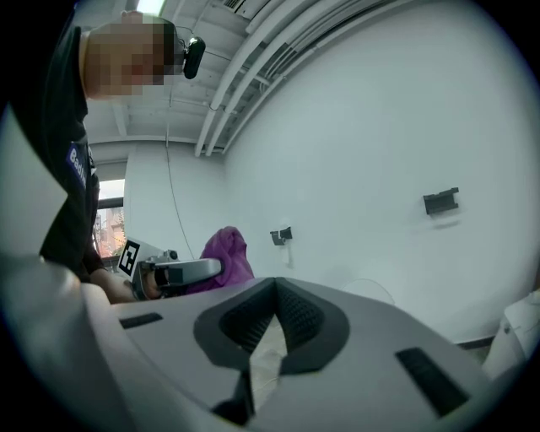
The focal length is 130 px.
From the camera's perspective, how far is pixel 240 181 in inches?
65.62

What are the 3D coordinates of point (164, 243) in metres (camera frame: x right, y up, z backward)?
(-1.387, -0.351, -1.304)

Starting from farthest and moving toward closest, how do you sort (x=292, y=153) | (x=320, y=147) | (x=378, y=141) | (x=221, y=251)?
1. (x=292, y=153)
2. (x=320, y=147)
3. (x=378, y=141)
4. (x=221, y=251)

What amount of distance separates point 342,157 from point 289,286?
0.872 meters

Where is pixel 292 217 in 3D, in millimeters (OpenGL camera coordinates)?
(162, -13, -1082)

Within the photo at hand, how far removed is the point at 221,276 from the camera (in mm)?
156

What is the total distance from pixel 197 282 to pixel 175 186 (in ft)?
6.422

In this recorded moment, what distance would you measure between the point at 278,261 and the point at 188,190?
5.190ft

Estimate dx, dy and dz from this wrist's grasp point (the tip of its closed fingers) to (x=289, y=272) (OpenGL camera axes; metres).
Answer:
(0.165, -0.491, -1.056)

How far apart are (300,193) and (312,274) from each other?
673mm

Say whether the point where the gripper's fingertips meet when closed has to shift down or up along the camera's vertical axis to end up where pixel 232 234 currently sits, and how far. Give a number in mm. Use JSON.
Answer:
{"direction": "up", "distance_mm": 25}

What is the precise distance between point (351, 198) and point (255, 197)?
1021 millimetres

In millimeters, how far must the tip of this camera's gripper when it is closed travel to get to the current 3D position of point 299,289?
35

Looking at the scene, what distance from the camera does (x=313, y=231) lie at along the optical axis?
3.088 ft

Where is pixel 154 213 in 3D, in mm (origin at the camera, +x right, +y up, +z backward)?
(-1533, 35, -1293)

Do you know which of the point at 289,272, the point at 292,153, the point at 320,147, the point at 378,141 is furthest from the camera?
the point at 289,272

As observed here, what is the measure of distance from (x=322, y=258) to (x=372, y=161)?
0.732 meters

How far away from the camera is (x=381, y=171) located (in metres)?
0.557

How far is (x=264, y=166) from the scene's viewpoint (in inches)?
50.70

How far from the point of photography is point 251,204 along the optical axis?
1.516 m

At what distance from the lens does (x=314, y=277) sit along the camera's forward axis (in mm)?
962

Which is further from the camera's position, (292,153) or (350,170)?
(292,153)

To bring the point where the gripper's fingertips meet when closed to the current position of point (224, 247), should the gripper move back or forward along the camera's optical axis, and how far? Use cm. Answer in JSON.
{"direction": "forward", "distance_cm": 6.8}

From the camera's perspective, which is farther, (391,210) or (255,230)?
(255,230)

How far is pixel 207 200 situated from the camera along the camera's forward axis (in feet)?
5.849

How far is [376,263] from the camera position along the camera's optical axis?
61.4 centimetres

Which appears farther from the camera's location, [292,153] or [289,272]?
[289,272]
